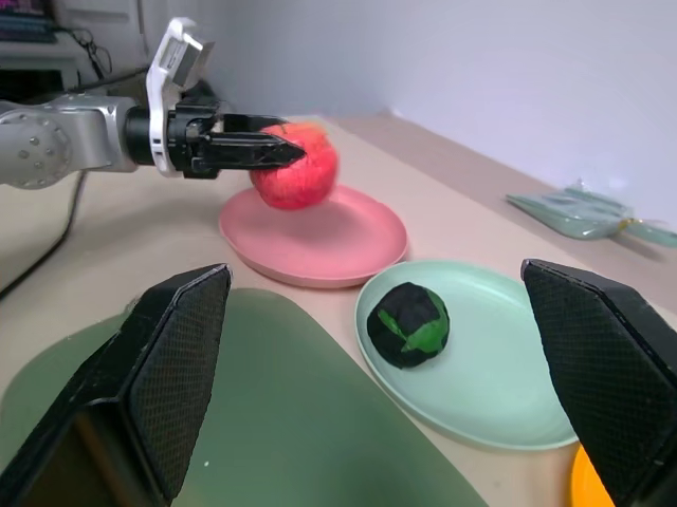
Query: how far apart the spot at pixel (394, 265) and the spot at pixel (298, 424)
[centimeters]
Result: About 18.7 centimetres
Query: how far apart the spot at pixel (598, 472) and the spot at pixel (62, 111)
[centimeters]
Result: About 36.0 centimetres
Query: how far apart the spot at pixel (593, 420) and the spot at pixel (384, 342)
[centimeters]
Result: About 23.3 centimetres
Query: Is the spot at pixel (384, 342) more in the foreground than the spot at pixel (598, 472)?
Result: Nope
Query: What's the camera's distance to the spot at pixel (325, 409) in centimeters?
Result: About 27.0 centimetres
